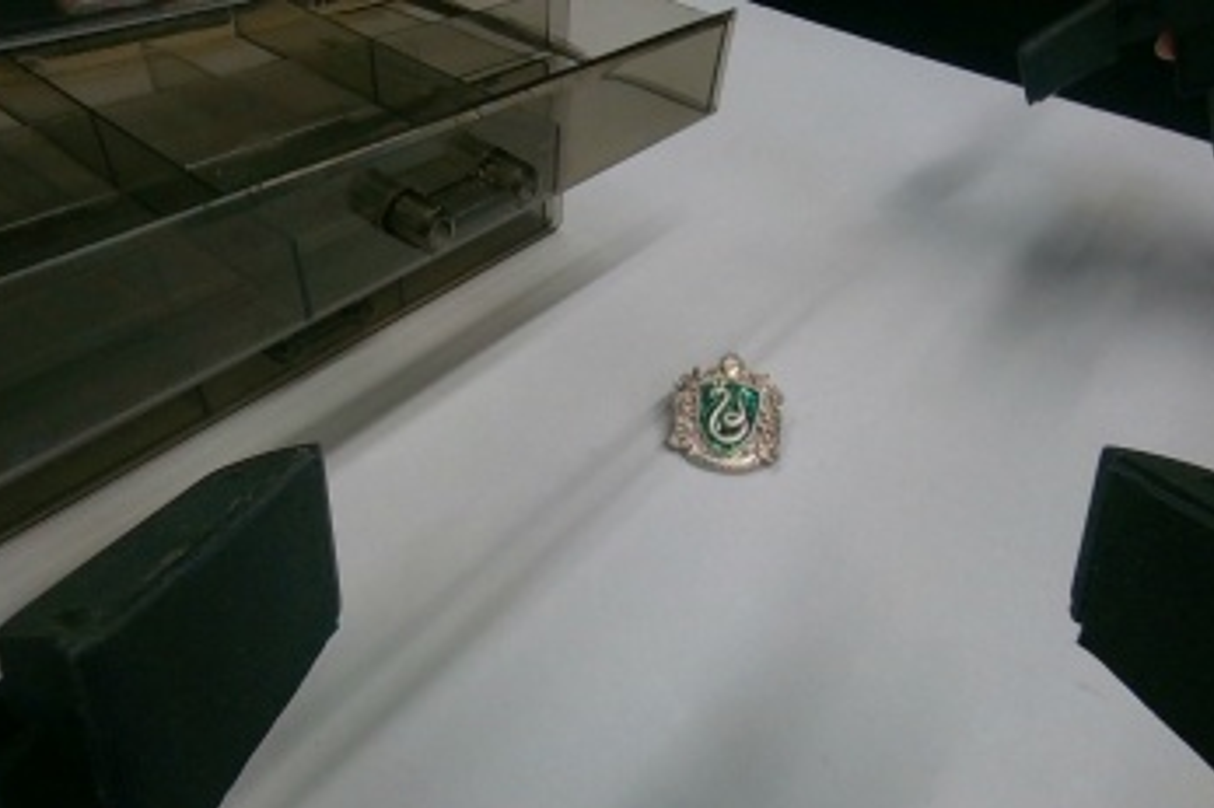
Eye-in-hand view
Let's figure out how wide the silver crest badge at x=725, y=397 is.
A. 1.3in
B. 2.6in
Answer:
A
